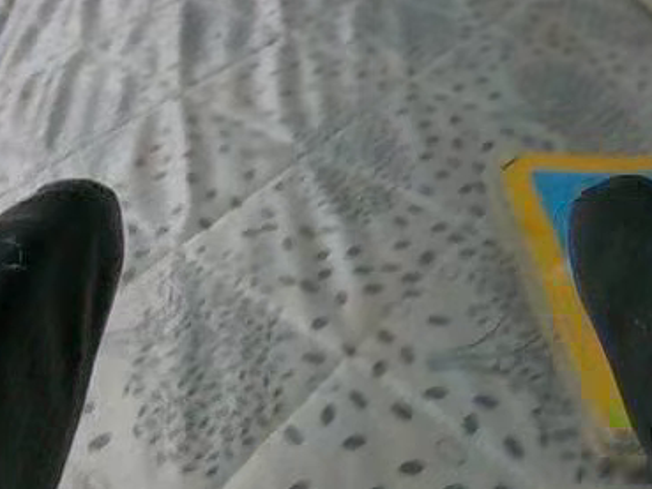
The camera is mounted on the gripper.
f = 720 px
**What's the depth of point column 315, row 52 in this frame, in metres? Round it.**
Around 0.46 m

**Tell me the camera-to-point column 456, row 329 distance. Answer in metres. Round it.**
Around 0.31 m

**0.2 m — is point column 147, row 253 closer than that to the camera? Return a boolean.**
False

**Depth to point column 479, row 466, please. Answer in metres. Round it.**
Around 0.26 m

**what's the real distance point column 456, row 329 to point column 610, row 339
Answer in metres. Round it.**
Around 0.22 m

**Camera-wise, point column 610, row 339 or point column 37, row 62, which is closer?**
Point column 610, row 339

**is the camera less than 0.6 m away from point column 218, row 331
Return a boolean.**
True

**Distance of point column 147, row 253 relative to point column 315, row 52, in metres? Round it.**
Around 0.20 m

